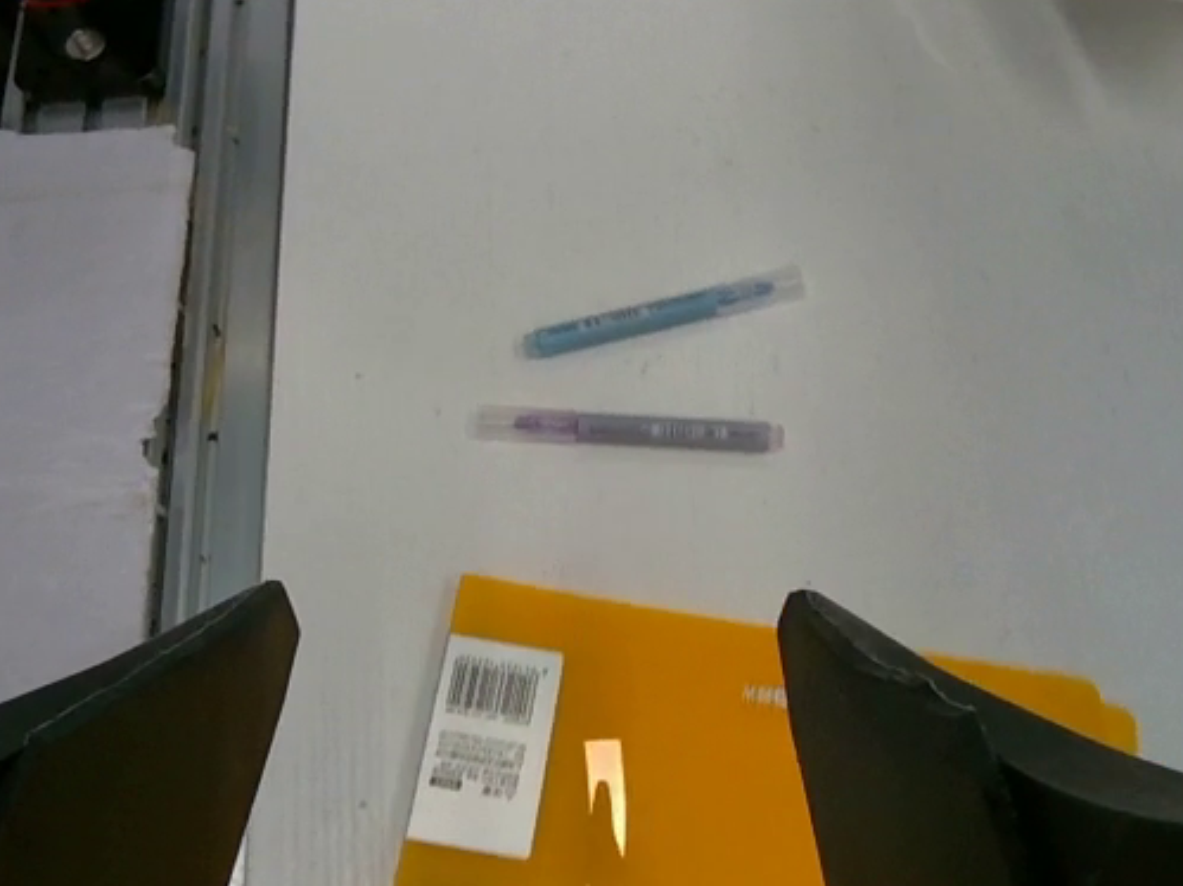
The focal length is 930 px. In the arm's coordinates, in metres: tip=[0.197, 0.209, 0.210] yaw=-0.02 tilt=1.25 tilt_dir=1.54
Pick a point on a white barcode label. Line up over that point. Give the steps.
White barcode label: pixel (496, 690)
Going straight down, the gripper lands at: (531, 747)
Gap right in the image ~ -0.013 m
Gap up in the image ~ 0.019 m
Image right, in the arm's axes = (cos(yaw), sin(yaw)) = (cos(-0.02), sin(-0.02)) = (1.000, -0.020)
Image up, in the arm's axes = (-sin(yaw), cos(yaw)) = (0.020, 1.000)
Move = gap right * image right + gap up * image up = -0.013 * (1.000, -0.020) + 0.019 * (0.020, 1.000) = (-0.013, 0.019) m
Target = tip + move = (0.197, 0.209) + (-0.013, 0.019) = (0.184, 0.228) m
Length of the move = sqrt((-0.013)**2 + 0.019**2) = 0.023 m
Lined up to begin with (within 0.02 m)? 0.023 >= 0.02, so no
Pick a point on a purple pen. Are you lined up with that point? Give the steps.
Purple pen: pixel (555, 425)
Going straight down, the gripper lands at: (531, 747)
Gap right in the image ~ 0.006 m
Gap up in the image ~ 0.126 m
Image right, in the arm's axes = (cos(yaw), sin(yaw)) = (cos(-0.02), sin(-0.02)) = (1.000, -0.020)
Image up, in the arm's axes = (-sin(yaw), cos(yaw)) = (0.020, 1.000)
Move = gap right * image right + gap up * image up = 0.006 * (1.000, -0.020) + 0.126 * (0.020, 1.000) = (0.009, 0.126) m
Target = tip + move = (0.197, 0.209) + (0.009, 0.126) = (0.206, 0.335) m
Length of the move = sqrt(0.009**2 + 0.126**2) = 0.126 m
Lined up (within 0.02 m)? 0.126 >= 0.02, so no
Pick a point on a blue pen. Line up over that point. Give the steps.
Blue pen: pixel (771, 287)
Going straight down, the gripper lands at: (531, 747)
Gap right in the image ~ 0.097 m
Gap up in the image ~ 0.193 m
Image right, in the arm's axes = (cos(yaw), sin(yaw)) = (cos(-0.02), sin(-0.02)) = (1.000, -0.020)
Image up, in the arm's axes = (-sin(yaw), cos(yaw)) = (0.020, 1.000)
Move = gap right * image right + gap up * image up = 0.097 * (1.000, -0.020) + 0.193 * (0.020, 1.000) = (0.101, 0.191) m
Target = tip + move = (0.197, 0.209) + (0.101, 0.191) = (0.298, 0.400) m
Length of the move = sqrt(0.101**2 + 0.191**2) = 0.216 m
Lined up to begin with (within 0.02 m)? 0.216 >= 0.02, so no
